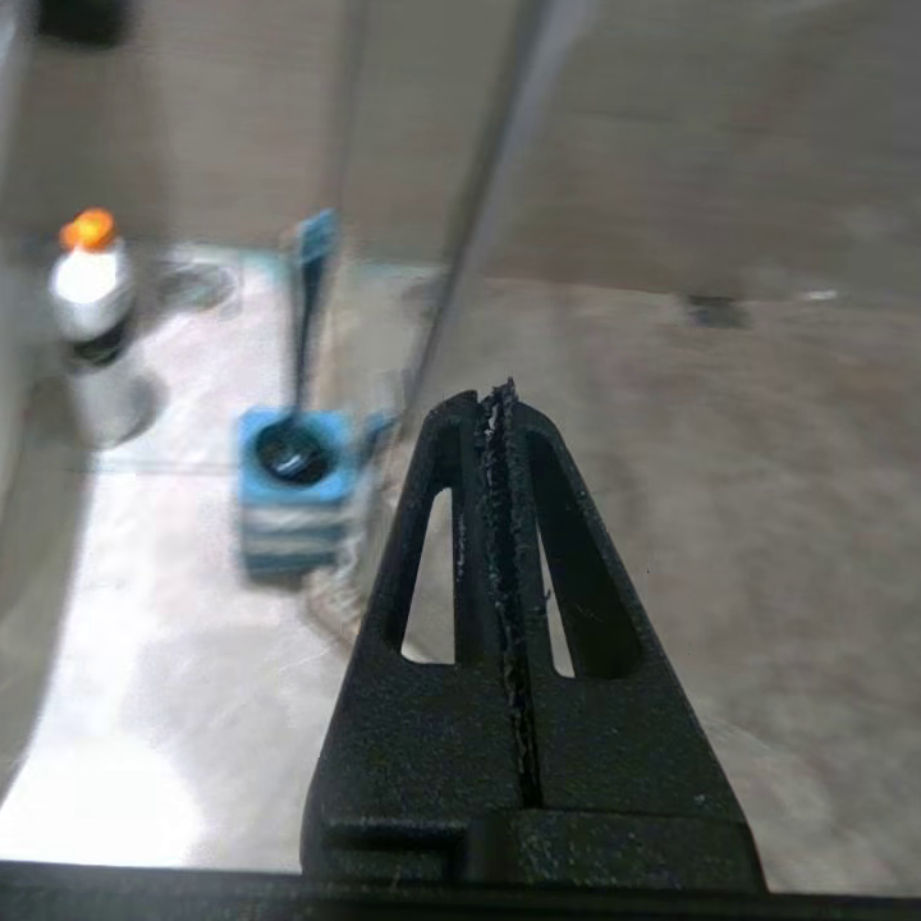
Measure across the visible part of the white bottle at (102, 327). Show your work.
Actual size ≈ 5.6 cm
Opposite edges: (61, 332), (129, 324)
Size in pixels = √((129 − 61)² + (332 − 324)²) = 68 px
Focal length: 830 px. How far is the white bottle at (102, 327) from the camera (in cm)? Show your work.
Distance = focal length × actual size / size in pixels = 830 × 5.6 / 68 = 68.4 cm
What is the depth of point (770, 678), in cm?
77.0
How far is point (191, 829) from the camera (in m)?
0.649
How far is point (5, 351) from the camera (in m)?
0.795
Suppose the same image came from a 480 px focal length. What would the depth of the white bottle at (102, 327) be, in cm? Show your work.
Distance = focal length × actual size / size in pixels = 480 × 5.6 / 68 = 39.5 cm
